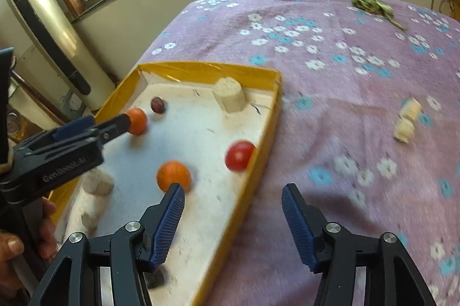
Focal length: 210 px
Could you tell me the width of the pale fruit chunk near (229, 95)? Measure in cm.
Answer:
approx. 3.2 cm
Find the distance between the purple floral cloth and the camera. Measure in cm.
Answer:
approx. 23.8 cm
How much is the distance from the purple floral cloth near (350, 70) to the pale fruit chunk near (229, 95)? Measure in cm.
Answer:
approx. 17.2 cm
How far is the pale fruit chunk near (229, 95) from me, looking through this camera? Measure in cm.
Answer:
approx. 22.0 cm
